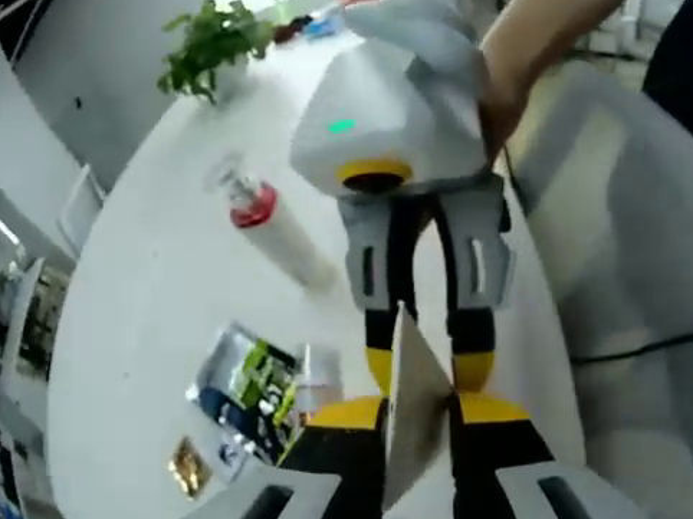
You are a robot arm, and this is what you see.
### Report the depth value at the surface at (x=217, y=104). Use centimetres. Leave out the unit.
82.1

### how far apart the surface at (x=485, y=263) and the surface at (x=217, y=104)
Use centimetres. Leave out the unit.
97.1

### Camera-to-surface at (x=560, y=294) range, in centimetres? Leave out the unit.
25.1

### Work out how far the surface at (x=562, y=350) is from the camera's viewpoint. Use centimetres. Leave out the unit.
20.9

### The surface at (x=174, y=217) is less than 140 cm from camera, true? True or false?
True.

